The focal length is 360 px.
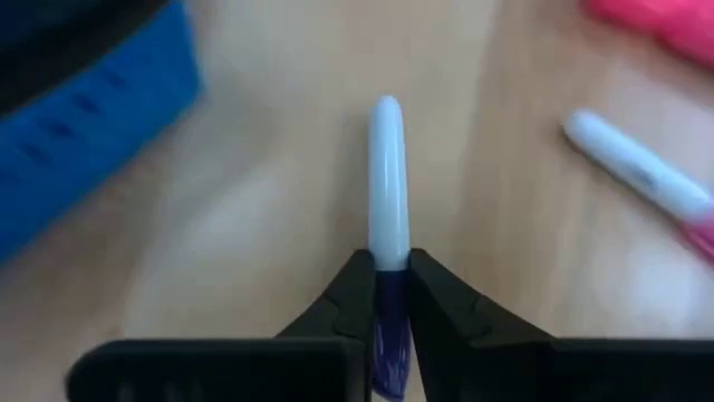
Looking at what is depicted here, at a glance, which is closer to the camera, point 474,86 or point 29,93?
point 29,93

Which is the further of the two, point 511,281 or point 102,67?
point 511,281

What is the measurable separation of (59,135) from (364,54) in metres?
0.080

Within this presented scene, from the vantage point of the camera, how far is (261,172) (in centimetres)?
10.6

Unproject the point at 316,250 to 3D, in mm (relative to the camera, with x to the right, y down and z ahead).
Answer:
(-13, 13, 106)

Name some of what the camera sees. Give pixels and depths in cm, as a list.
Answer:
- blue tray (90,123): 7.8 cm
- white-capped marker (386,183): 10.0 cm

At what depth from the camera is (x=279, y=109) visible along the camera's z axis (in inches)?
4.23

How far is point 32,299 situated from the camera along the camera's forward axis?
98 mm

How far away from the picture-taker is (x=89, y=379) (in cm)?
3.6

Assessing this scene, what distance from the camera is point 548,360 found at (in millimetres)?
40

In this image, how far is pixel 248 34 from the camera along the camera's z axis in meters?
0.107

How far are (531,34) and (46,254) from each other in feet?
0.523

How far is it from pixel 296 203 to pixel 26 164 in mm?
60

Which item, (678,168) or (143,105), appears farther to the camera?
(678,168)

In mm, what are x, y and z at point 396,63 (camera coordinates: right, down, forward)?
(12, -44, 112)

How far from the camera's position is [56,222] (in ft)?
0.324

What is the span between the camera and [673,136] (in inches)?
4.70

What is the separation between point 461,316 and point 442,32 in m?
0.089
